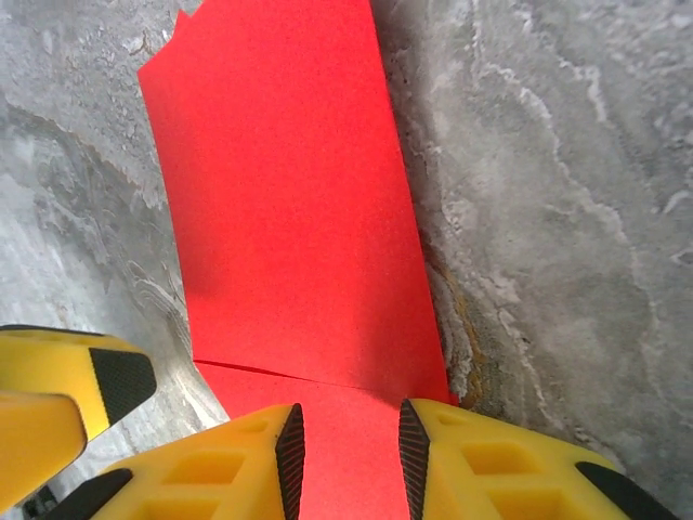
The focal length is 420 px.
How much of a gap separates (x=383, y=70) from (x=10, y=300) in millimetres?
400

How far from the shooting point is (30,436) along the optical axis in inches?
3.72

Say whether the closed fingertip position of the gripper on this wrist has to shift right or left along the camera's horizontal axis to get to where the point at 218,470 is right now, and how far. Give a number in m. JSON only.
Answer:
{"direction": "left", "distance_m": 0.023}

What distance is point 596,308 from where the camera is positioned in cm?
6.7

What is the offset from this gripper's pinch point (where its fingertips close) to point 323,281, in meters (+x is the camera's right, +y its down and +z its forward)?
(-0.007, -0.030, 0.009)

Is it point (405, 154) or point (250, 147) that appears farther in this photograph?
point (250, 147)

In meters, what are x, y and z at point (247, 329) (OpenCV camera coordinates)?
(-0.030, 0.021, 0.128)

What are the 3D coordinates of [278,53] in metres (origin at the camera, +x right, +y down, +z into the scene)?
(-0.016, -0.047, 0.097)

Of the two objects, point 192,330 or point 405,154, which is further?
point 192,330

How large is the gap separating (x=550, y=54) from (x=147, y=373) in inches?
6.09

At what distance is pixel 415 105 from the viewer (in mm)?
80

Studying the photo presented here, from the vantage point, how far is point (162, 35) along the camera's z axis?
0.13 m

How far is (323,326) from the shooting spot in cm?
10.6

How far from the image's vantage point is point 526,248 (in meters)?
0.07

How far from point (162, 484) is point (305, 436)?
0.208 ft

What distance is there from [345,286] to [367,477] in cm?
5.0

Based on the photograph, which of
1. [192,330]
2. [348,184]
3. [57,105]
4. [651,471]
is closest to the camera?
[651,471]

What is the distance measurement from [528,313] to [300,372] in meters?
0.07

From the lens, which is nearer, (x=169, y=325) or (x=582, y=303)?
(x=582, y=303)

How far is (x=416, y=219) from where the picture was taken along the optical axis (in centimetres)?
8.5

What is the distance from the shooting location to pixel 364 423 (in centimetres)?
10.4

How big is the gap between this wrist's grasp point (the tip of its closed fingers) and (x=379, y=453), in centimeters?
1.6

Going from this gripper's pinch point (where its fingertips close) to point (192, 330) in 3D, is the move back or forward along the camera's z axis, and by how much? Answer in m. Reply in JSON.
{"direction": "forward", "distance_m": 0.057}

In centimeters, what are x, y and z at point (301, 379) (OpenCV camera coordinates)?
(-1.3, 3.3, 11.6)

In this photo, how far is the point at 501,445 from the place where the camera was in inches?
2.78

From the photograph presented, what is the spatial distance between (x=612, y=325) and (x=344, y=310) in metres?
0.05

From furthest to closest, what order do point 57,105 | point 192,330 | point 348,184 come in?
point 57,105
point 192,330
point 348,184
